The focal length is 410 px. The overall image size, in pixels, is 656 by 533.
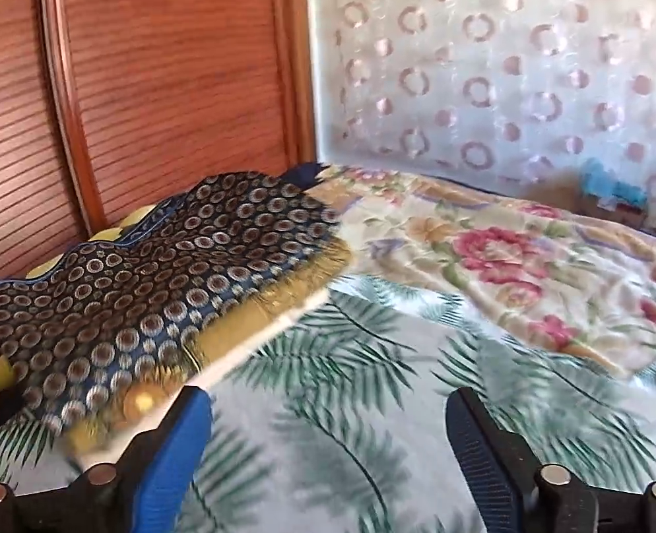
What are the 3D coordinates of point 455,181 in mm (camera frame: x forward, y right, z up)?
(1891, 610, 415)

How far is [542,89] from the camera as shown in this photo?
1466mm

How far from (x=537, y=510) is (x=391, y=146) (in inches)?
80.57

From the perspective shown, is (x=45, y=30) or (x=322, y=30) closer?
(x=45, y=30)

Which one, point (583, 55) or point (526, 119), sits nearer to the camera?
point (583, 55)

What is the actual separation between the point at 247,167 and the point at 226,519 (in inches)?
37.74

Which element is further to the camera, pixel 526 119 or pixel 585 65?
pixel 526 119

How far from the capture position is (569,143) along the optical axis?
151.0cm

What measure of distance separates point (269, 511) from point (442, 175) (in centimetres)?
186.5

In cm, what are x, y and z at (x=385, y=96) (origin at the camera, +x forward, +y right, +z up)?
(187.4, 27.3, 82.7)

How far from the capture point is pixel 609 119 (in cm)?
135.6

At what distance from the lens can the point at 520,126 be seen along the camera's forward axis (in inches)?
63.06

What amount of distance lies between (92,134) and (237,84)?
1.402 ft

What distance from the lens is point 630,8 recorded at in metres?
1.06

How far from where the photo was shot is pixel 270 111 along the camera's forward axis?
1.10m

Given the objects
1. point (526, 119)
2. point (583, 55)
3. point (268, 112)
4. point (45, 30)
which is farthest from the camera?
point (526, 119)

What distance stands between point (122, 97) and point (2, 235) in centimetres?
34.7

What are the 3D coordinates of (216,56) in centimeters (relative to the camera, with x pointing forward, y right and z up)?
(87.0, -26.5, 50.4)

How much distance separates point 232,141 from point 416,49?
1148 mm

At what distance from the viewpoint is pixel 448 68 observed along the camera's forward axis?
1.65 meters

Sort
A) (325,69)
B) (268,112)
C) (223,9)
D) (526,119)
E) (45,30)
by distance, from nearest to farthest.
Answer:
(45,30) → (223,9) → (268,112) → (526,119) → (325,69)

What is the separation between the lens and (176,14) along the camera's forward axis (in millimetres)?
729

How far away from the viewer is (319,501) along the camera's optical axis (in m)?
0.25
